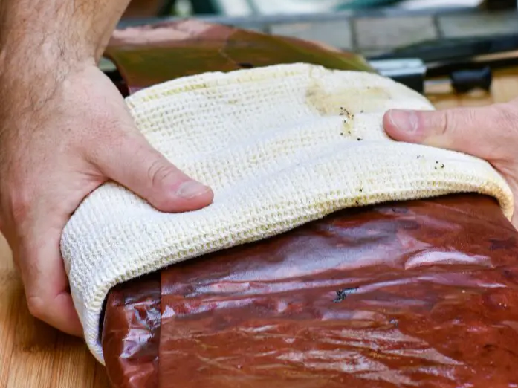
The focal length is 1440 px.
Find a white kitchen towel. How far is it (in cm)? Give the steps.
Position in the image: (256, 171)
Endpoints: (65, 231), (430, 107)
Size in the image = sqrt((430 - 65)**2 + (231 - 107)**2) = 385 px
Physical size ~ 25.0 cm
Distance from the camera = focal length * physical size / size in the image = 1440 * 25.0 / 385 = 93.5 cm
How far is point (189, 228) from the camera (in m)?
0.891
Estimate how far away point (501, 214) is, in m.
0.934
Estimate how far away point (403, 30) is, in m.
1.236
